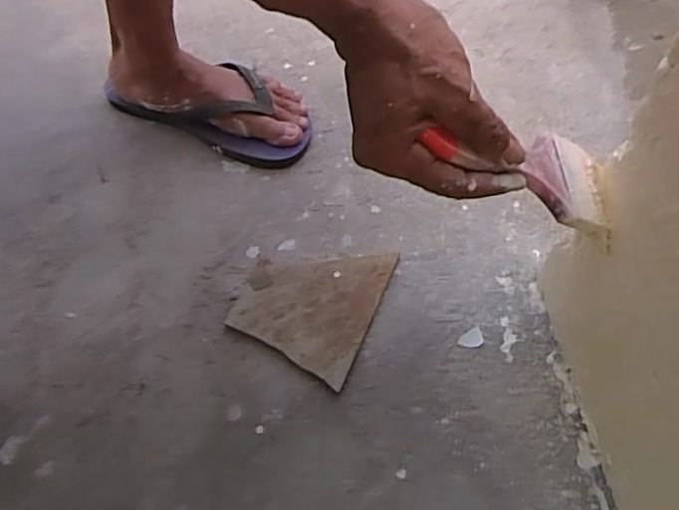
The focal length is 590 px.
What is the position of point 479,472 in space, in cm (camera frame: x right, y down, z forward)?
(11.4, 17.7, 47.8)

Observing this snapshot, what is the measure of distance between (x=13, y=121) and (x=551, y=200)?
0.66 meters

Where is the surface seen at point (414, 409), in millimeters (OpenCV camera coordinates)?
(65, 135, 510)

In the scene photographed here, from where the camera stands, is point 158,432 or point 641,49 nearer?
point 158,432

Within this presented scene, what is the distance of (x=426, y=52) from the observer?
302 mm

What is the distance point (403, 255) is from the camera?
587 millimetres

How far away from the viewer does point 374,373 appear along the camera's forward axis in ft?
1.74

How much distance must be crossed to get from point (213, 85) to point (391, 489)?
0.46 m

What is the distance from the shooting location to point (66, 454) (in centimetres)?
50.0

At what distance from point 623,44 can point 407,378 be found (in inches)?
23.52

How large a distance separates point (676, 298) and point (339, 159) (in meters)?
0.41

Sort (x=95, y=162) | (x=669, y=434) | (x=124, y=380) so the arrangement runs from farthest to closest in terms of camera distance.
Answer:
(x=95, y=162), (x=124, y=380), (x=669, y=434)

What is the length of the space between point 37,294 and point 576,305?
501 mm

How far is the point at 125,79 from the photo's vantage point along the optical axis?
2.167 feet

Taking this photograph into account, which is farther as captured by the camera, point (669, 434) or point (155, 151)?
point (155, 151)

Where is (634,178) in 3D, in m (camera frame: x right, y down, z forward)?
(0.181, -0.047, 0.359)

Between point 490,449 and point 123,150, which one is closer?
point 490,449

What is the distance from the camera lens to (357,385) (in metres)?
0.52

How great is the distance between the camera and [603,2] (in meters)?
0.86

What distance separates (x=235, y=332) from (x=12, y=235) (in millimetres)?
278

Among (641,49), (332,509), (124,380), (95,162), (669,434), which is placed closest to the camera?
(669,434)

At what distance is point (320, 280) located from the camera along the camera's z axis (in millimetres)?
572

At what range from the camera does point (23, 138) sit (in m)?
0.71
